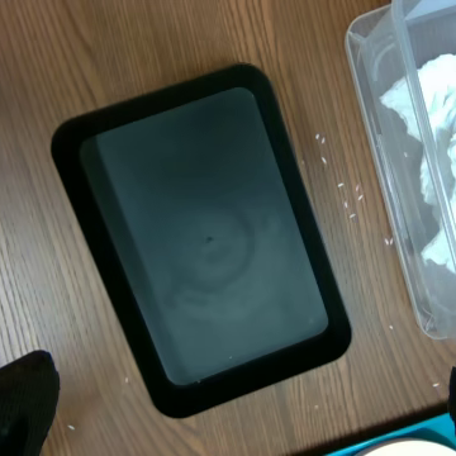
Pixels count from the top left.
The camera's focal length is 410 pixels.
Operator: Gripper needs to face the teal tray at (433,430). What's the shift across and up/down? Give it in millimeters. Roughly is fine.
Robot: right 187 mm and down 306 mm
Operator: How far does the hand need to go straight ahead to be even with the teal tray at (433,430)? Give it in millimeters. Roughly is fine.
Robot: 223 mm
